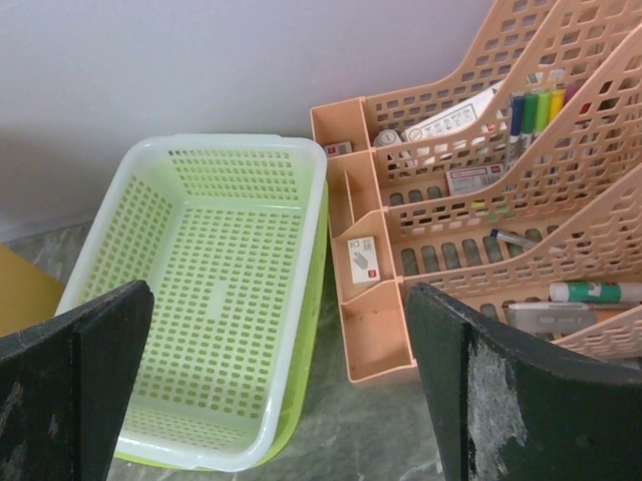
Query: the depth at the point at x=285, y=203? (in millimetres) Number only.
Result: 571
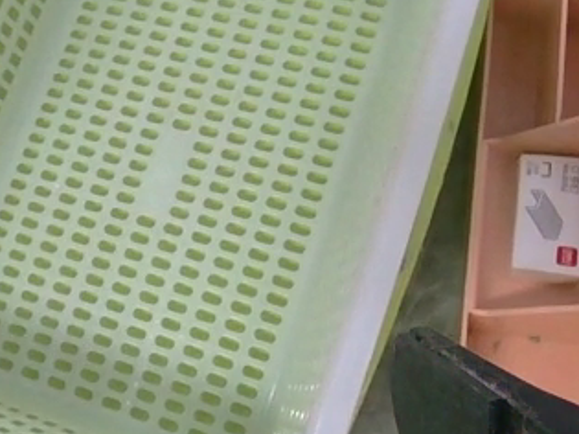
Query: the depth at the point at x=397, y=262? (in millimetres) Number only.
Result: 302
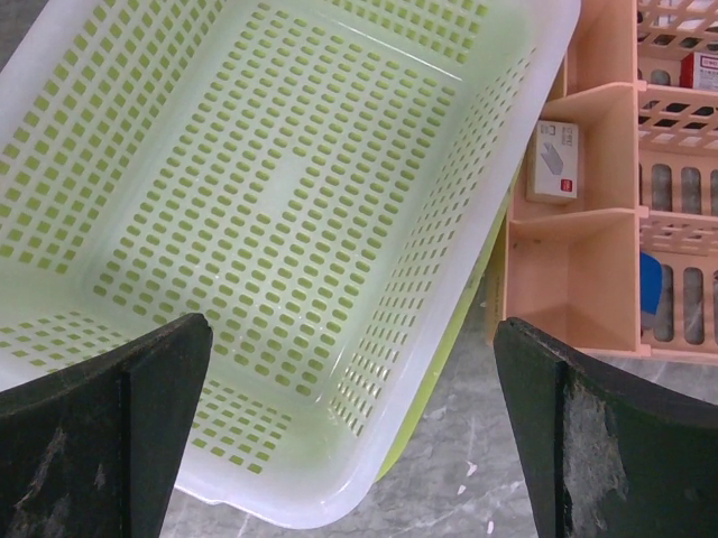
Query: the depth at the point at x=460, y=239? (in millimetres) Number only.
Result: 253
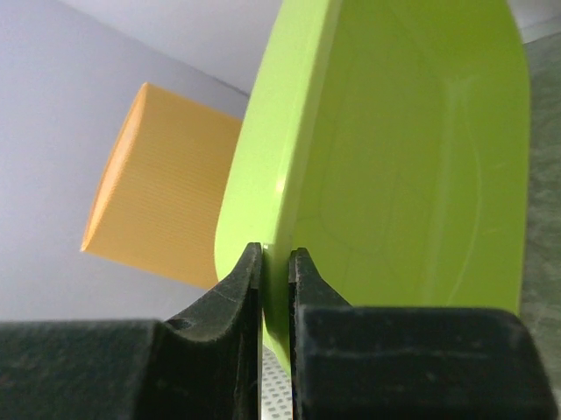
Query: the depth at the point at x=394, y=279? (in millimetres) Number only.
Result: 250
